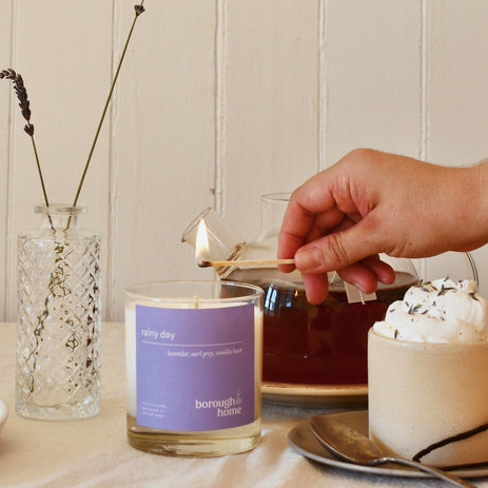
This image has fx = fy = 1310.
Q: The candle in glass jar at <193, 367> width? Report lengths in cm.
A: 7.8
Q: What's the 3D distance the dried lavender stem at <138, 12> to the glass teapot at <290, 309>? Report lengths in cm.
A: 23.6
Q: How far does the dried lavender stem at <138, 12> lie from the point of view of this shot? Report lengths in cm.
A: 91.6
